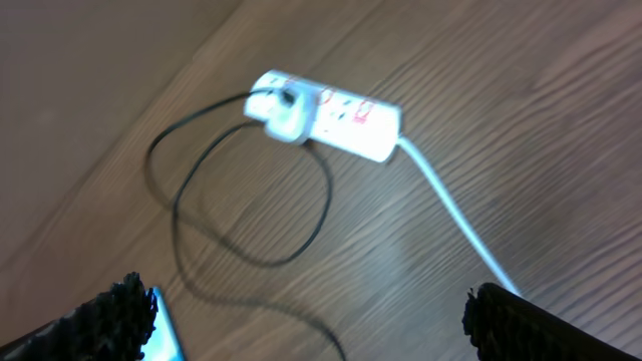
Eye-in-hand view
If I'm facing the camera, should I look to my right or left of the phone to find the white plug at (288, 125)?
left
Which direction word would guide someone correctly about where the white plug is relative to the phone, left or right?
right
